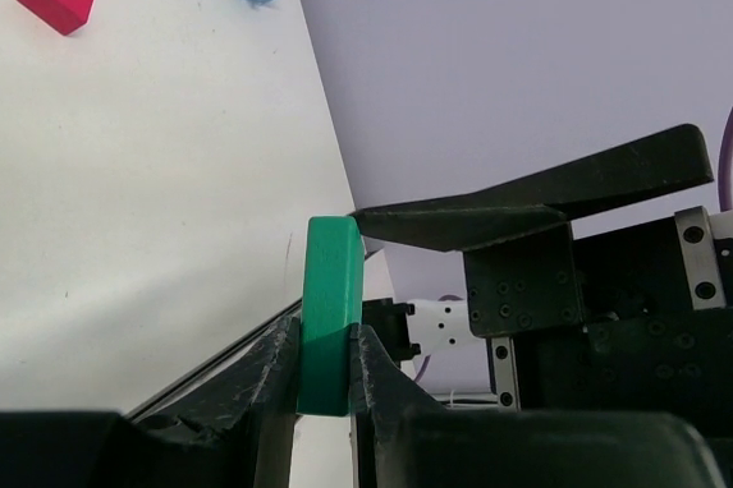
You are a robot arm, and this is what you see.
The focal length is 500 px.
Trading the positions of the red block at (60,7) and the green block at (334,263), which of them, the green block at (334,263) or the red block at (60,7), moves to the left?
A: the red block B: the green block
B
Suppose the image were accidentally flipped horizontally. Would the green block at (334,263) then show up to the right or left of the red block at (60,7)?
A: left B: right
A
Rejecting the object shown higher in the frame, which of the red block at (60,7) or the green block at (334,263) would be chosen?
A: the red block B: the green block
B
